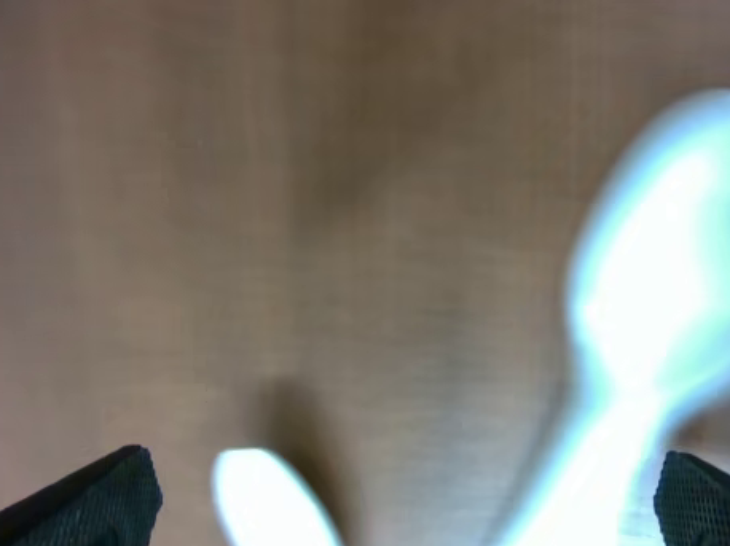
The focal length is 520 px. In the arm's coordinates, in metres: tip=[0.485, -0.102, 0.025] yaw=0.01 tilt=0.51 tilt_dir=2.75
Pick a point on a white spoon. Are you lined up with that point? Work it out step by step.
White spoon: at (718, 252)
Spot straight below the gripper: (478, 394)
Error right in the image ≈ 0.046 m
Error up in the image ≈ 0.040 m
Image right, in the arm's axes = (cos(yaw), sin(yaw)) = (cos(0.01), sin(0.01)) = (1.000, 0.010)
Image up, in the arm's axes = (-sin(yaw), cos(yaw)) = (-0.010, 1.000)
Move = error right × image right + error up × image up = 0.046 × (1.000, 0.010) + 0.040 × (-0.010, 1.000) = (0.046, 0.040) m
New position = tip + move = (0.485, -0.102) + (0.046, 0.040) = (0.531, -0.062) m
Distance to move = √(0.046² + 0.040²) = 0.061 m
Lined up (within 0.02 m)? 0.061 ≥ 0.02, so no
